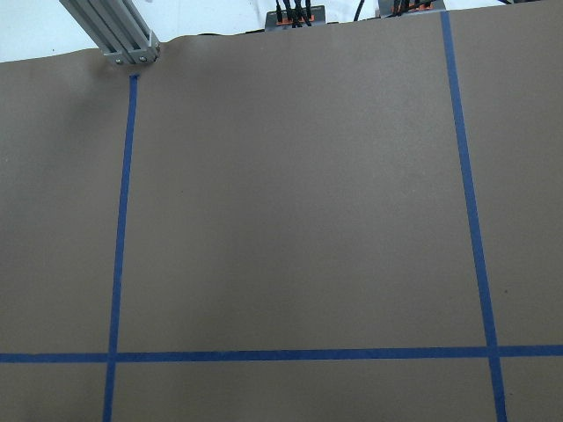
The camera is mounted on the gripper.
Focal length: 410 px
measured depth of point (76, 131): 52.9 cm.
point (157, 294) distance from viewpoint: 45.5 cm.
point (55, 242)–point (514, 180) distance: 53.0 cm.
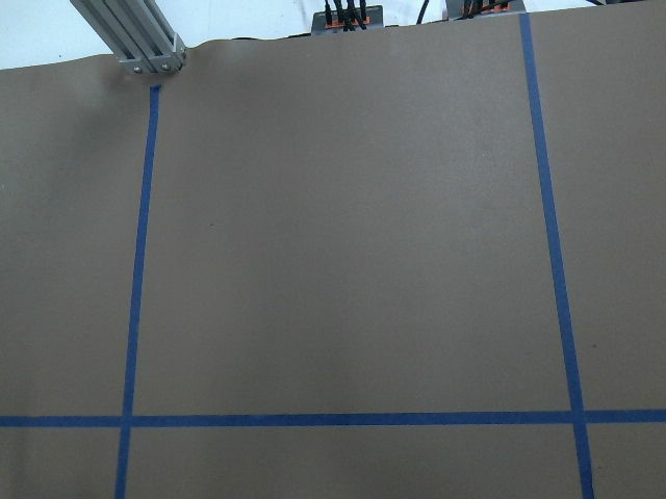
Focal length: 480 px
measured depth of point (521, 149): 46.0 cm.
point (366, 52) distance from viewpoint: 51.2 cm.
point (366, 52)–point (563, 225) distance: 26.7 cm.
